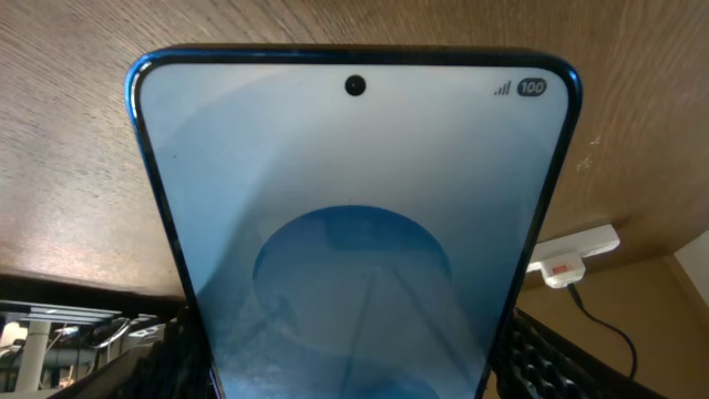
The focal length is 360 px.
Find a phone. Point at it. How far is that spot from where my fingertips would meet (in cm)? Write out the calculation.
Where the fingertips would meet: at (351, 327), depth ≈ 9.5 cm
Phone: at (352, 164), depth ≈ 6.7 cm
Ahead = object depth - fingertip depth = 6.7 - 9.5 = -2.8 cm
Right of the fingertips ≈ 0.1 cm
Down from the fingertips ≈ -4.0 cm
Straight-line distance = √(ahead² + right² + down²) = √((-2.8)² + 0.1² + (-4.0)²) = 4.9 cm
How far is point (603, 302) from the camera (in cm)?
78.9
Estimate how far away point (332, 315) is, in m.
0.086
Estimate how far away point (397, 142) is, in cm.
6.5
